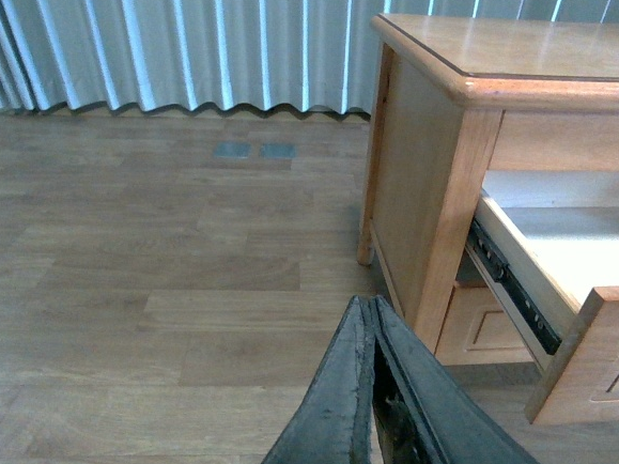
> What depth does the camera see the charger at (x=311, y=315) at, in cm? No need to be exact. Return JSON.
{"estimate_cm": null}
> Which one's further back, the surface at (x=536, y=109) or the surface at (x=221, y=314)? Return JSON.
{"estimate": "surface at (x=221, y=314)"}
